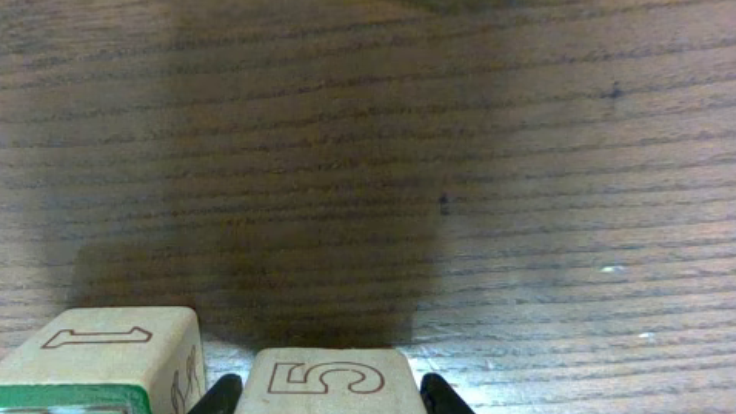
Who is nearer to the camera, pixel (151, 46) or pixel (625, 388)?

Pixel (151, 46).

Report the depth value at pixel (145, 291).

About 0.101 meters.

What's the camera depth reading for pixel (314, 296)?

About 0.104 meters.

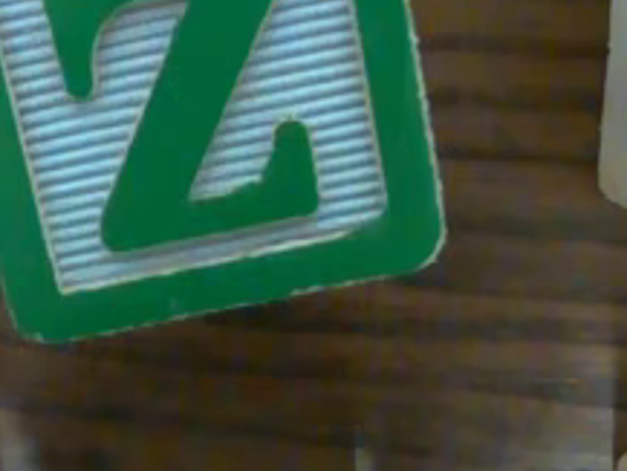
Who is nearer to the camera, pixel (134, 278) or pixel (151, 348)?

Pixel (134, 278).

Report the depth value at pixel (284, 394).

About 0.097 meters.

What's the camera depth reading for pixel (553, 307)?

About 0.098 meters.

